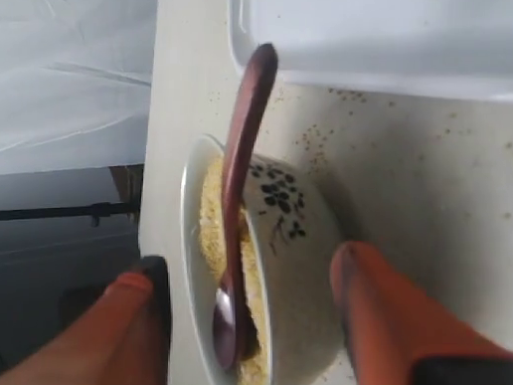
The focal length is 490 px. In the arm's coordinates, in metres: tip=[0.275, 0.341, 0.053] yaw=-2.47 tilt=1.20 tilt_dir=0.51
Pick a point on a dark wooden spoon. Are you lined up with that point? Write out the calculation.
Dark wooden spoon: pixel (233, 323)
Going straight down, the gripper lands at: (481, 256)
Gap right in the picture ≈ -0.090 m
Gap up in the picture ≈ -0.064 m
Picture right, in the arm's axes = (cos(yaw), sin(yaw)) = (cos(-2.47), sin(-2.47)) = (-0.783, -0.622)
Picture up, in the arm's axes = (-sin(yaw), cos(yaw)) = (0.622, -0.783)
Move = gap right · picture right + gap up · picture up = -0.090 · (-0.783, -0.622) + (-0.064) · (0.622, -0.783) = (0.031, 0.106) m
Goal = tip + move = (0.275, 0.341) + (0.031, 0.106) = (0.306, 0.447) m
Distance to move = √(0.031² + 0.106²) = 0.110 m
Lined up (within 0.02 m)? 0.110 ≥ 0.02, so no
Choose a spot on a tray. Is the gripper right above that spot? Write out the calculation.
Tray: pixel (462, 18)
Going straight down, the gripper lands at: (481, 256)
Gap right in the picture ≈ -0.015 m
Gap up in the picture ≈ 0.069 m
Picture right, in the arm's axes = (cos(yaw), sin(yaw)) = (cos(-2.47), sin(-2.47)) = (-0.783, -0.622)
Picture up, in the arm's axes = (-sin(yaw), cos(yaw)) = (0.622, -0.783)
Move = gap right · picture right + gap up · picture up = -0.015 · (-0.783, -0.622) + 0.069 · (0.622, -0.783) = (0.055, -0.045) m
Goal = tip + move = (0.275, 0.341) + (0.055, -0.045) = (0.330, 0.296) m
Distance to move = √(0.055² + (-0.045)²) = 0.071 m
Lined up (within 0.02 m)? 0.071 ≥ 0.02, so no
